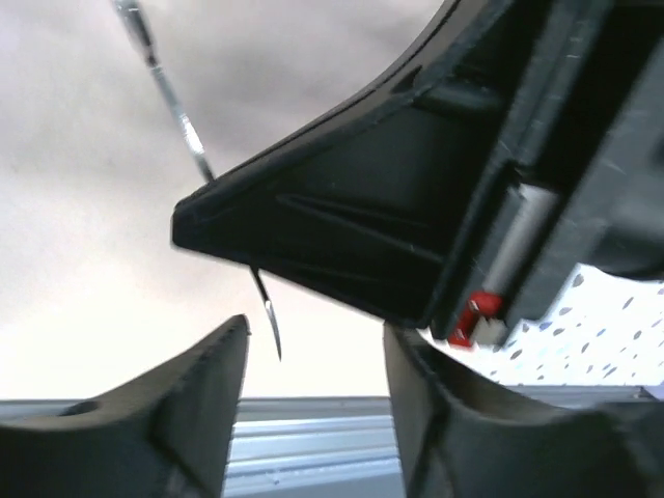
Find the distance between the surface at (18, 35) and the camera.
A) 0.146 m B) 0.031 m C) 0.318 m D) 0.067 m
A
Find the distance between the surface at (154, 259) and the camera.
A) 0.995 m B) 0.457 m C) 0.210 m
C
checking depth order, the surface at (146, 388) or the surface at (374, 229) nearer the camera?
A) the surface at (374, 229) B) the surface at (146, 388)
B
what depth is the surface at (449, 42) at
A) 0.083 m B) 0.046 m C) 0.025 m
A
